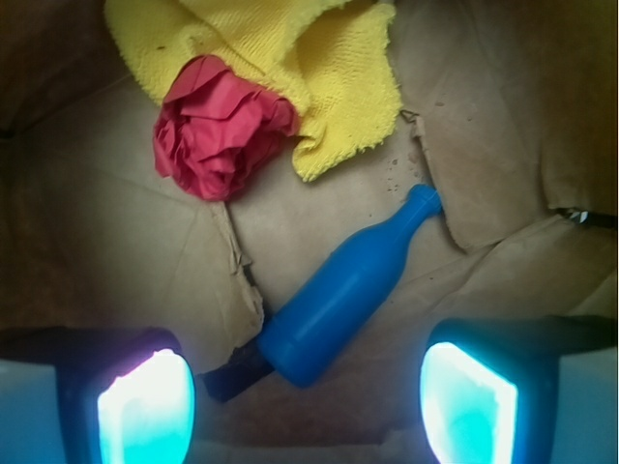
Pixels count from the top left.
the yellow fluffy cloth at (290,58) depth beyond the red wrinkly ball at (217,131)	0.028 meters
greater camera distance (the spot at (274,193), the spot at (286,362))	The spot at (274,193)
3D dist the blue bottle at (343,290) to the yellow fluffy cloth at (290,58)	0.107 meters
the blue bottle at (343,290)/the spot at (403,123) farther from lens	The spot at (403,123)
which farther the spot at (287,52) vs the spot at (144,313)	The spot at (144,313)
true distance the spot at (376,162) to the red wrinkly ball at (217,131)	0.088 meters
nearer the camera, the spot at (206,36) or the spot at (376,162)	The spot at (206,36)
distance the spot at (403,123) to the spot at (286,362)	0.131 meters
